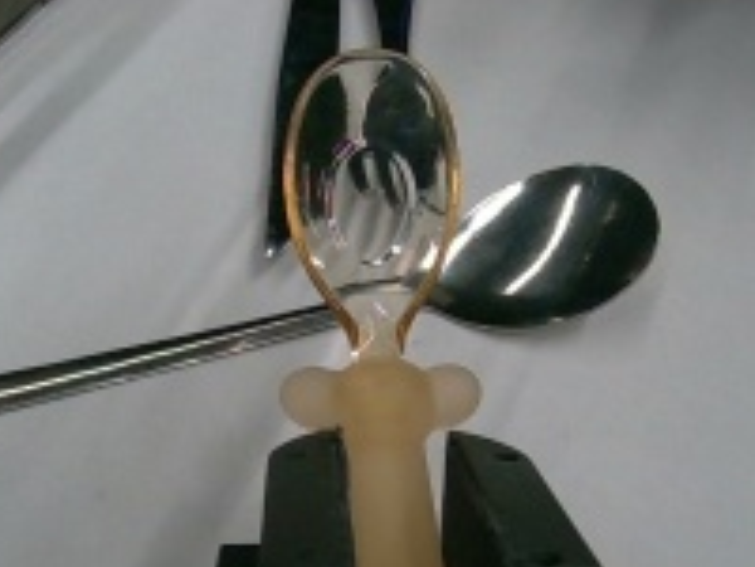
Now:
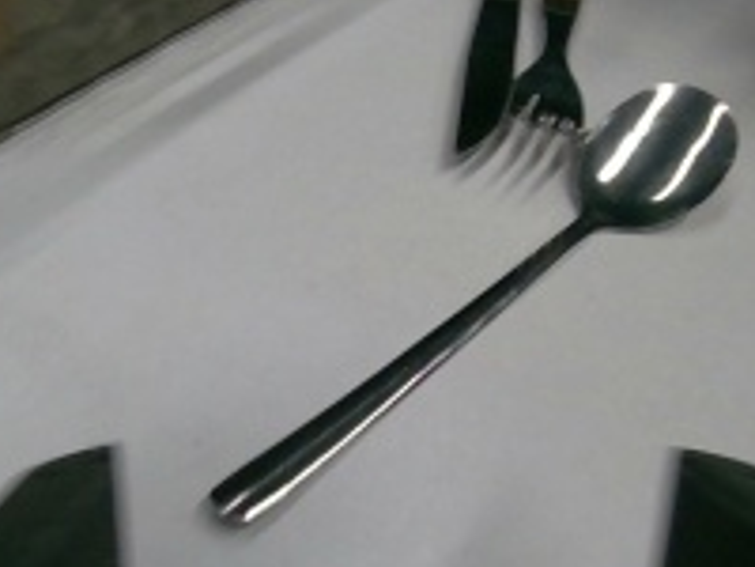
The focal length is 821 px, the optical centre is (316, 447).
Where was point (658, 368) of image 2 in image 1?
hidden
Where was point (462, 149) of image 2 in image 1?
[280, 237]
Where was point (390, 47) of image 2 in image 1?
[186, 84]
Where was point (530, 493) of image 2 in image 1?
out of view
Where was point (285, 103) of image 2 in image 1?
[56, 203]
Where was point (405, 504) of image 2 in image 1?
out of view
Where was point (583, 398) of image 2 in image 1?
out of view
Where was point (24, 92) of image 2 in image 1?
out of view
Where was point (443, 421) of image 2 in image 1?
out of view
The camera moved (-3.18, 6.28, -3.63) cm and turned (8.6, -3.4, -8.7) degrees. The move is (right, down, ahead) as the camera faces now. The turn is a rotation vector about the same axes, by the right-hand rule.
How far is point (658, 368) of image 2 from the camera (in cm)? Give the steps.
Same point in image 1: hidden, so can't triangulate
Estimated depth ≈ 18.6 cm
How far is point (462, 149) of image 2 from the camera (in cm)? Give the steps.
Same point in image 1: (280, 237)
Lens distortion: small
Without the rotation = (280, 237) rotated by (-8.6, 3.4, 8.7) degrees = (351, 365)
Disparity in y = 365 − 149 = 216 px
Pixels from centre = 365 − 447 = -82 px
Depth = (focal length × move down − pixels from centre × move ahead) ÷ disparity = (821 × 6.28 − (-82) × (-3.63)) ÷ 216 = (5155.88 − 297.66) ÷ 216 = 4858.22 ÷ 216 = 22.5 cm
